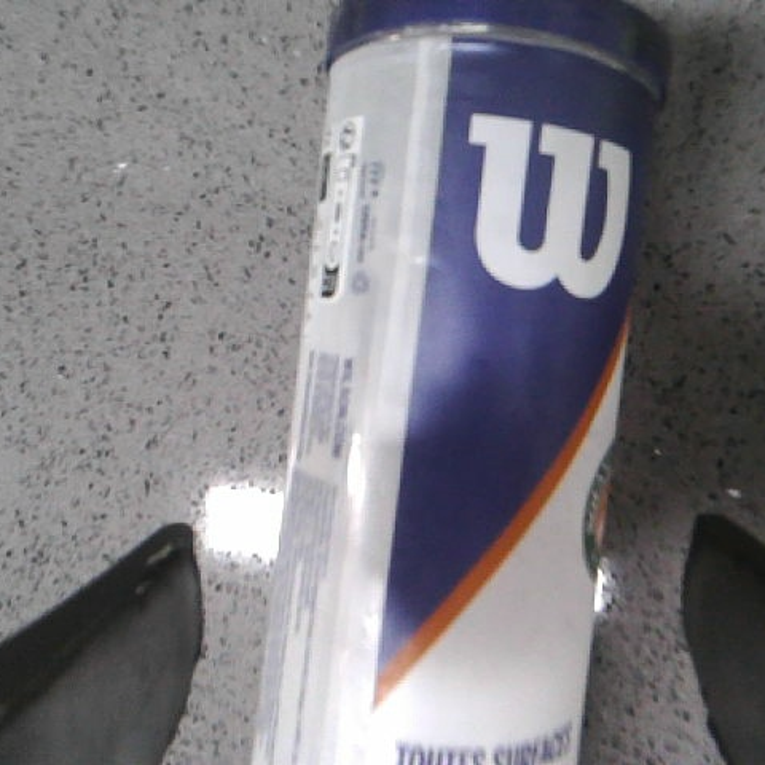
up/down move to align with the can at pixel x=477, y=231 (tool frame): Up by 4.2 cm
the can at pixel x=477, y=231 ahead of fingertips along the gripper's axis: 4.9 cm
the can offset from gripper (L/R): Right by 0.3 cm
